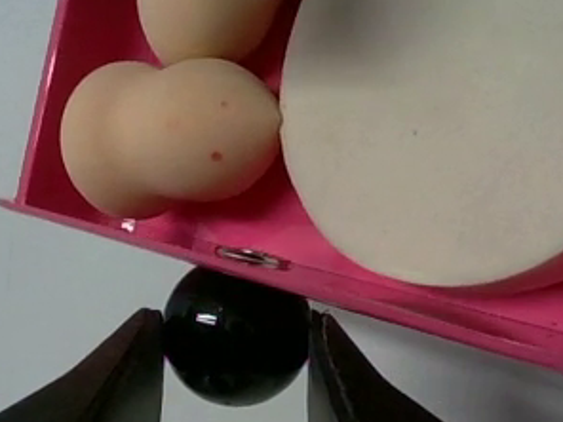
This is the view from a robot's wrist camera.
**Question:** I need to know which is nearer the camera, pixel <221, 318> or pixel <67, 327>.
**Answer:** pixel <221, 318>

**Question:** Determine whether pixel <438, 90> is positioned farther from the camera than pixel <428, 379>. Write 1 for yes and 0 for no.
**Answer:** 0

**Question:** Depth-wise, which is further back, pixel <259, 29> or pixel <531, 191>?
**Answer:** pixel <259, 29>

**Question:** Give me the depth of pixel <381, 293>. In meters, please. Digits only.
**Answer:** 0.138

